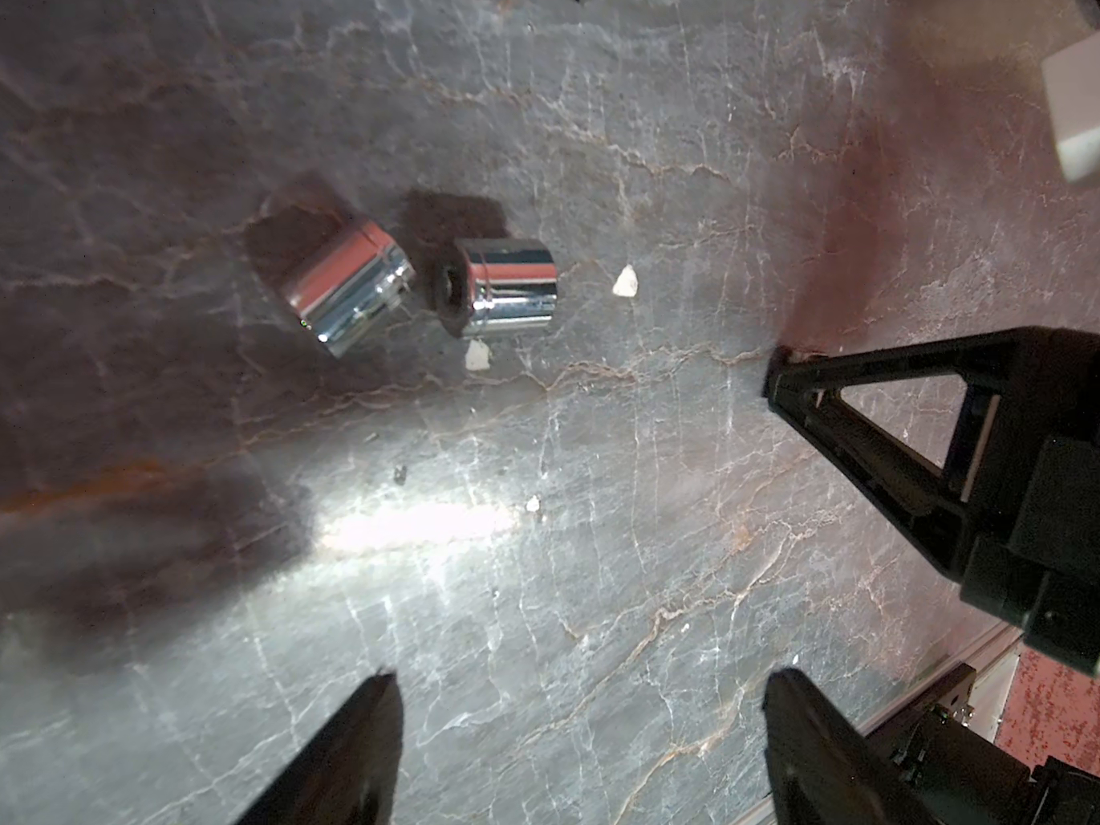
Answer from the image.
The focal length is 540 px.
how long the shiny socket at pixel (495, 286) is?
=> A ruler laid along the shiny socket at pixel (495, 286) would read about 2.6 cm.
